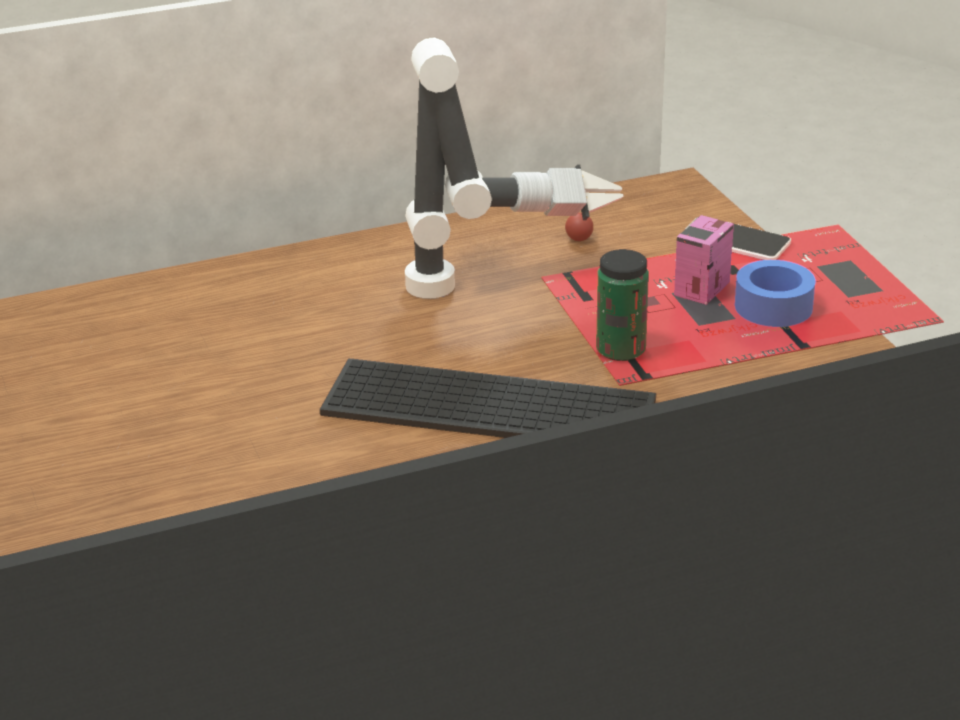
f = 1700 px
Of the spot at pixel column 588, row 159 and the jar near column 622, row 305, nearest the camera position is the jar near column 622, row 305.
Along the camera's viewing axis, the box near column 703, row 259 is 247 cm out.
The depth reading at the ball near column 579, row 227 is 265 cm.
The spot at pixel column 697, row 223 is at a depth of 250 cm.
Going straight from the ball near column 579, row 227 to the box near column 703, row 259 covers 26 cm.
